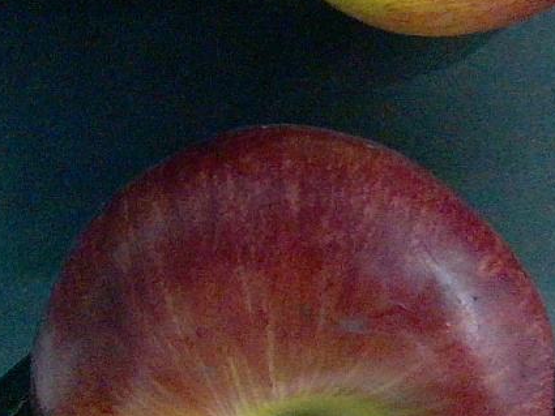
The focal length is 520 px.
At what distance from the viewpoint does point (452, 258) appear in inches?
2.60

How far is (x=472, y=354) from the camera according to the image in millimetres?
64

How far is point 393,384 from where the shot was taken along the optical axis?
0.208 feet

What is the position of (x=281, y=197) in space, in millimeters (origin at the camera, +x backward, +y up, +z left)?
(-63, 1, 0)

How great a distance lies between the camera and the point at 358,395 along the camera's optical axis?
0.209 ft

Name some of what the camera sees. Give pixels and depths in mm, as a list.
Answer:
- red apple (297,339): 61 mm

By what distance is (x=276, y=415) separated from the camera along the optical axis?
6.4cm

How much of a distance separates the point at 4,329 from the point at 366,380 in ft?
0.35

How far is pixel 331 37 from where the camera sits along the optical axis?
0.13 metres

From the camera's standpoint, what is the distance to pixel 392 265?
0.06 m

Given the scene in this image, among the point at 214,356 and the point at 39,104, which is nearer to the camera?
the point at 214,356

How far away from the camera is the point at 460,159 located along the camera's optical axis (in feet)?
0.45

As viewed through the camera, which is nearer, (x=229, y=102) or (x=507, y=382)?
(x=507, y=382)

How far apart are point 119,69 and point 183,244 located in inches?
3.37

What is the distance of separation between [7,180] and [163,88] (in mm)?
47

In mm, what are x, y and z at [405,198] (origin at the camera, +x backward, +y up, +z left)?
(-67, 1, -16)

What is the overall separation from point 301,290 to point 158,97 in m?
0.09
